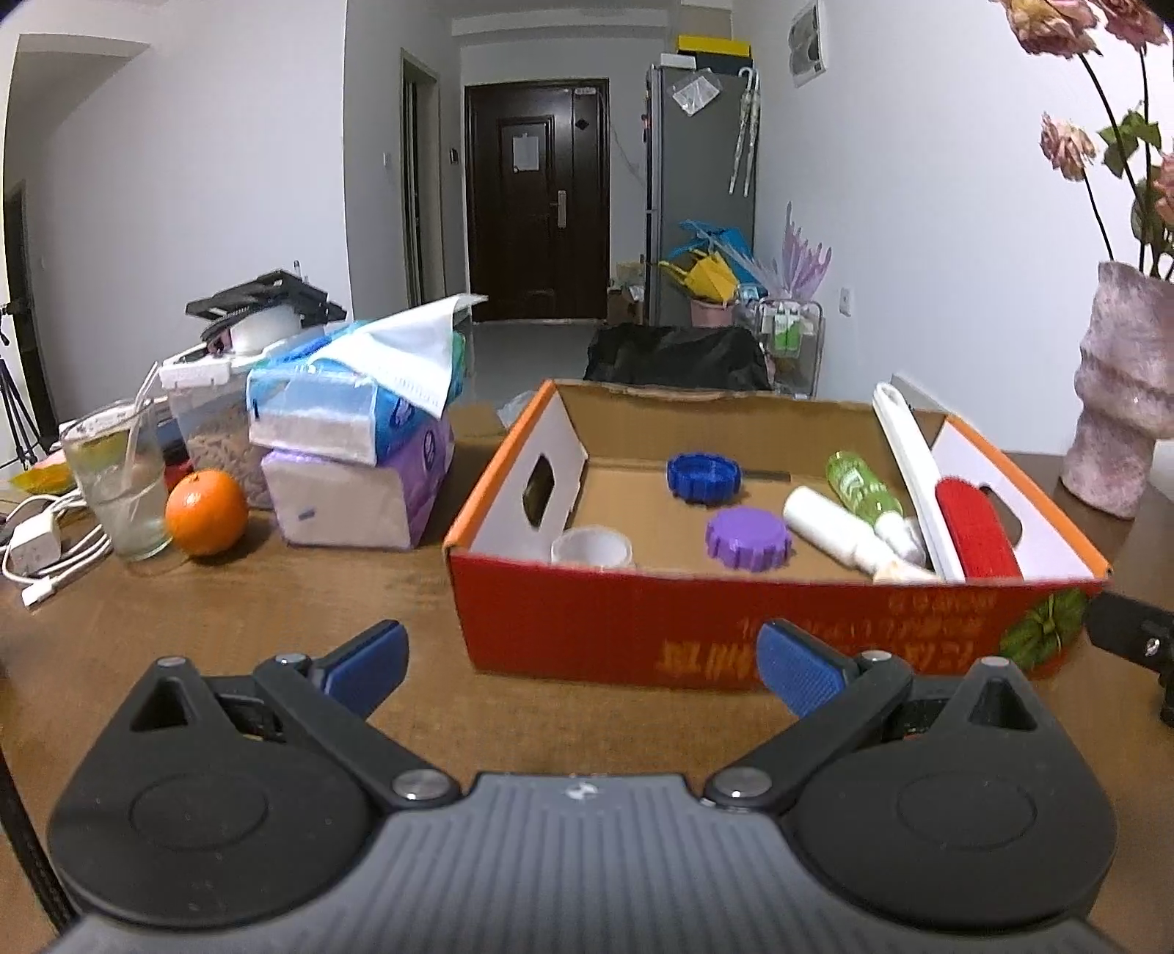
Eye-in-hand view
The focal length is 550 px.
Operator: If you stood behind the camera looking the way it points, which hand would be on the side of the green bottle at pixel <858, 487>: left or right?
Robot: right
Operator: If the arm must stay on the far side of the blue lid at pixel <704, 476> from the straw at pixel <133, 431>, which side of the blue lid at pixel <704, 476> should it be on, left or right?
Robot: right
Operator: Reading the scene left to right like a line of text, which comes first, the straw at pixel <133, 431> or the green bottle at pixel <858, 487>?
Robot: the straw
